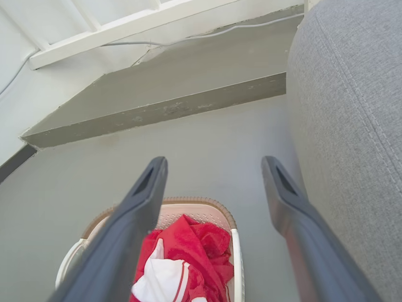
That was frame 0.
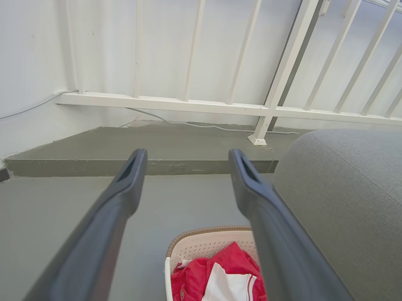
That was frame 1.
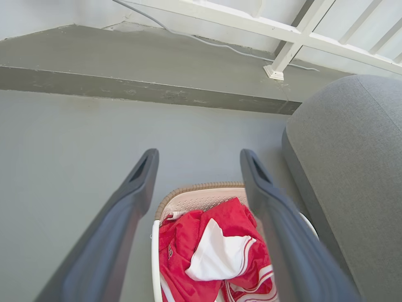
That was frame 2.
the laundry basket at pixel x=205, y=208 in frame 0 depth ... 393 mm
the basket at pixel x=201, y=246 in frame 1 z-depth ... 492 mm
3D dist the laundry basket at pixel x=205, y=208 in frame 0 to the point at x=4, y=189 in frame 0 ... 810 mm
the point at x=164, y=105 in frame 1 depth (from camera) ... 777 mm
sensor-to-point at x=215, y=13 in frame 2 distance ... 572 mm
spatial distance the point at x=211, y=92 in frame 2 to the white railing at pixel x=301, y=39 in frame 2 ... 376 mm
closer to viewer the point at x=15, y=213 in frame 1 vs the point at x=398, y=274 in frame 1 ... the point at x=398, y=274 in frame 1
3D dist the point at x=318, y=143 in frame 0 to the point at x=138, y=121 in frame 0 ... 605 mm
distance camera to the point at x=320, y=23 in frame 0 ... 269 mm
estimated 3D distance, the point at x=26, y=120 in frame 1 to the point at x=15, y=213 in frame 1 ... 290 mm
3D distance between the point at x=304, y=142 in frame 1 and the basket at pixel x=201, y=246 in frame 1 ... 413 mm
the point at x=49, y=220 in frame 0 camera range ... 662 mm
